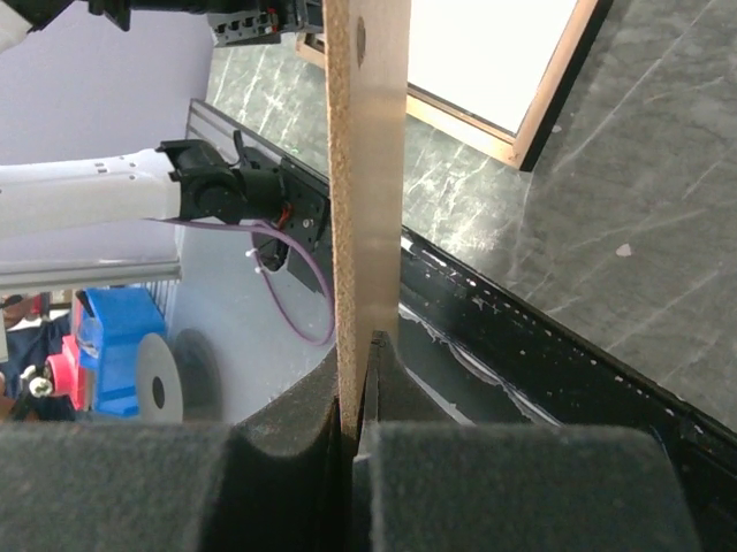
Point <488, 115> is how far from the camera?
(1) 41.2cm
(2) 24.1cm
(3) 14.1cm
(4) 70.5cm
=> (1) 41.2cm
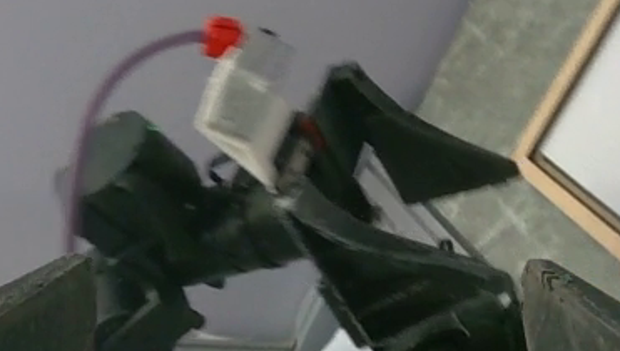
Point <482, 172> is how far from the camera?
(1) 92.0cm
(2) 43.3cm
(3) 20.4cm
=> (2) 43.3cm
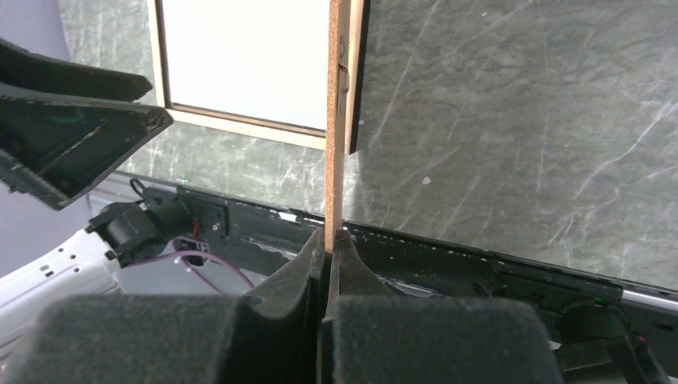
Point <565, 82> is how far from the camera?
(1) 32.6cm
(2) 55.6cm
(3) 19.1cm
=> (1) 32.6cm
